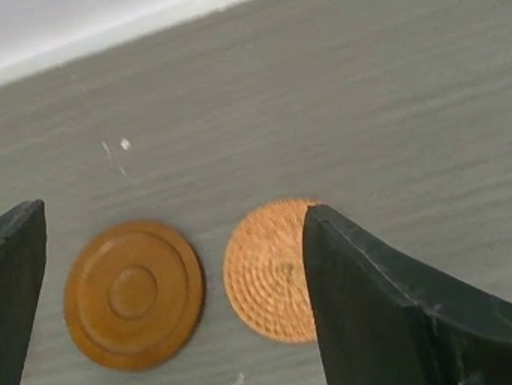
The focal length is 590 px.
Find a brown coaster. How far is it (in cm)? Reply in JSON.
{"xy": [136, 285], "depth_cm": 43.4}
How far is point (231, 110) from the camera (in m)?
0.477
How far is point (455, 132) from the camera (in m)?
0.408
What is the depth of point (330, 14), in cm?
48.4
